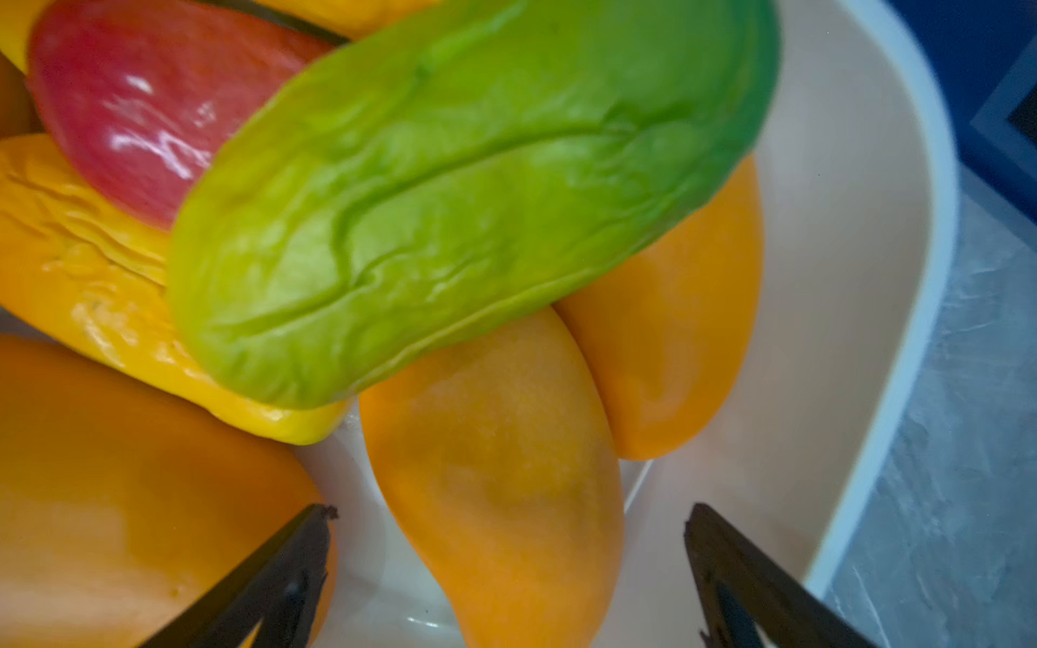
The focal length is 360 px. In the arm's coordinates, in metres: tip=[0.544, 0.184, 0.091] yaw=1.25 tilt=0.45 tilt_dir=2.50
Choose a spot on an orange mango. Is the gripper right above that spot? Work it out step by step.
Orange mango: pixel (493, 477)
Going straight down, the gripper lands at: (506, 513)
Offset right in the picture ≈ -0.004 m
Offset up in the picture ≈ 0.010 m
Picture right, in the arm's axes = (cos(yaw), sin(yaw)) = (cos(1.25), sin(1.25)) = (0.315, 0.949)
Picture up, in the arm's axes = (-sin(yaw), cos(yaw)) = (-0.949, 0.315)
Move = offset right × picture right + offset up × picture up = -0.004 × (0.315, 0.949) + 0.010 × (-0.949, 0.315) = (-0.011, -0.001) m
New position = tip + move = (0.544, 0.184) + (-0.011, -0.001) = (0.533, 0.183) m
Length of the move = √((-0.011)² + (-0.001)²) = 0.011 m
Lined up (within 0.02 m)? 0.011 < 0.02, so yes
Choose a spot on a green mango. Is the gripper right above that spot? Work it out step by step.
Green mango: pixel (449, 196)
Going straight down, the gripper lands at: (506, 513)
Offset right in the picture ≈ -0.016 m
Offset up in the picture ≈ 0.070 m
Picture right, in the arm's axes = (cos(yaw), sin(yaw)) = (cos(1.25), sin(1.25)) = (0.315, 0.949)
Picture up, in the arm's axes = (-sin(yaw), cos(yaw)) = (-0.949, 0.315)
Move = offset right × picture right + offset up × picture up = -0.016 × (0.315, 0.949) + 0.070 × (-0.949, 0.315) = (-0.071, 0.007) m
New position = tip + move = (0.544, 0.184) + (-0.071, 0.007) = (0.473, 0.191) m
Length of the move = √((-0.071)² + 0.007²) = 0.071 m
Lined up (within 0.02 m)? 0.071 ≥ 0.02, so no
